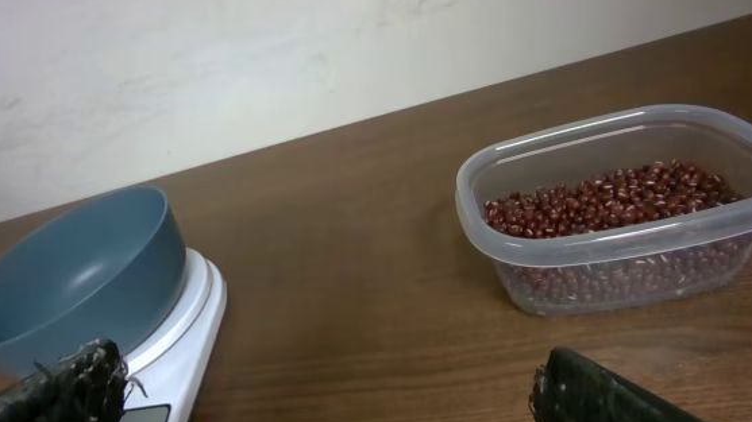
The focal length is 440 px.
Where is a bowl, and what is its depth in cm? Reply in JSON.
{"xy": [666, 259], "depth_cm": 22.3}
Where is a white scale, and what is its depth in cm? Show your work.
Pixel: (168, 360)
Opposite edges: (141, 345), (206, 367)
Span in the image = √((206 - 141)² + (367 - 345)²) = 69 px
Physical span ≈ 4.7 cm
Depth = focal length × physical span / span in the image = 440 × 4.7 / 69 = 30.0 cm
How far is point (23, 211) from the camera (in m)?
0.754
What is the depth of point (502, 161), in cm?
30.2
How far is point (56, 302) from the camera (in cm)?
36.8
